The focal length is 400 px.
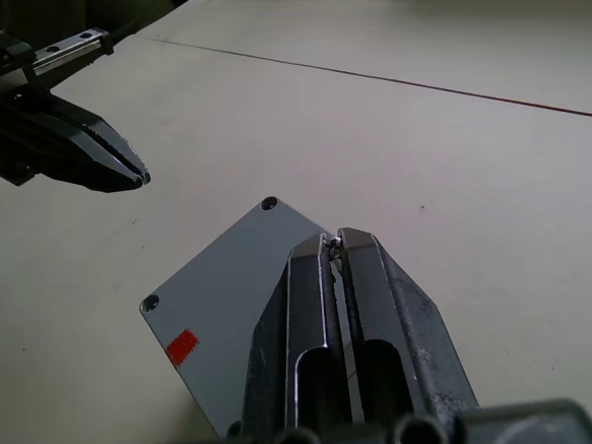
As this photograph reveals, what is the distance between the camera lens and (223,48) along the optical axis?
0.453m

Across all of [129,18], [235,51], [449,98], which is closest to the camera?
[449,98]

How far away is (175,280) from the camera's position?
0.147 meters

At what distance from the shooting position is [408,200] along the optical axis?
0.208 m

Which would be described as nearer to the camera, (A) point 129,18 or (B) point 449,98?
(B) point 449,98

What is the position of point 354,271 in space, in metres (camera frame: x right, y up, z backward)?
(0.011, -0.010, -0.076)

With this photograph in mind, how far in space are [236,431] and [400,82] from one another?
10.18 inches

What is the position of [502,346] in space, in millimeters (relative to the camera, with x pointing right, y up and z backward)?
(77, -47, -146)

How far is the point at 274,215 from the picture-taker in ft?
0.507

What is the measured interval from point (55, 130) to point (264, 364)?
163 mm

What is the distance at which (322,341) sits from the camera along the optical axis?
0.064 metres

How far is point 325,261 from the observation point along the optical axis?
8.4 centimetres

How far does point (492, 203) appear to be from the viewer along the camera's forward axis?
0.192 meters

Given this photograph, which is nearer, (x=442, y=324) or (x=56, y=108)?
(x=442, y=324)

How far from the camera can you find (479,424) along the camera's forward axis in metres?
0.045

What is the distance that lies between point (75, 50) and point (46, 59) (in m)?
0.014

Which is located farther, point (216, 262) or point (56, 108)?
point (56, 108)

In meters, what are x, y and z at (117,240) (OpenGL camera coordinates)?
(-0.121, -0.013, -0.272)

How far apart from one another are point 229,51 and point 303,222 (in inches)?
13.94

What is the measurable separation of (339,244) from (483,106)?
187 mm

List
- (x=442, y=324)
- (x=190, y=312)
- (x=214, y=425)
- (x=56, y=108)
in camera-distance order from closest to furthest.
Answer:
(x=442, y=324), (x=214, y=425), (x=190, y=312), (x=56, y=108)

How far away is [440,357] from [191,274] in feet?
0.345

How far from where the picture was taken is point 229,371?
0.117 meters
